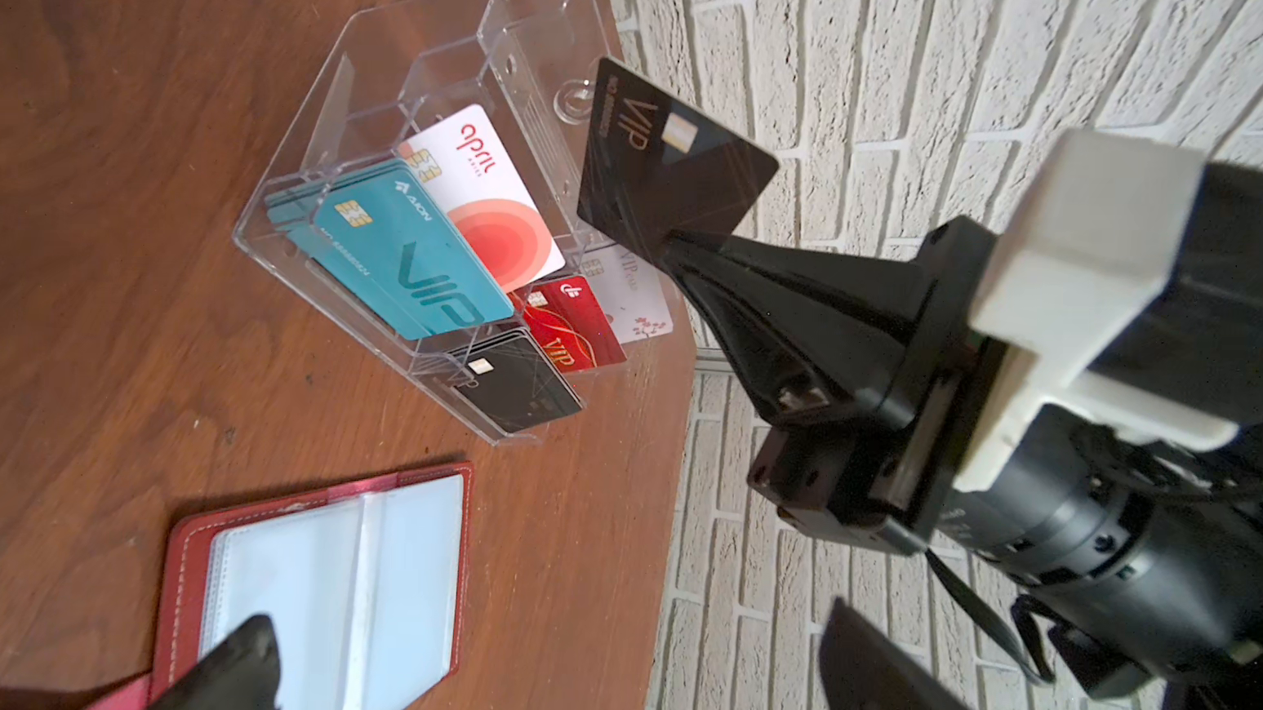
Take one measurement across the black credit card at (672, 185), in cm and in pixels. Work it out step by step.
Real span ≈ 5.4 cm
Opposite edges: (589, 135), (736, 224)
Span in pixels = √((736 − 589)² + (224 − 135)²) = 172 px
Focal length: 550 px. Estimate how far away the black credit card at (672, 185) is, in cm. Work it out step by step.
Distance = focal length × real span ÷ span in pixels = 550 × 5.4 ÷ 172 = 17.3 cm
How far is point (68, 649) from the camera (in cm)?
14.1
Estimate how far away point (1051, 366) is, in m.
0.11
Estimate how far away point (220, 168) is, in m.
0.17
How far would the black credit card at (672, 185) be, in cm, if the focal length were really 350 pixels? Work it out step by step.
Distance = focal length × real span ÷ span in pixels = 350 × 5.4 ÷ 172 = 11.0 cm
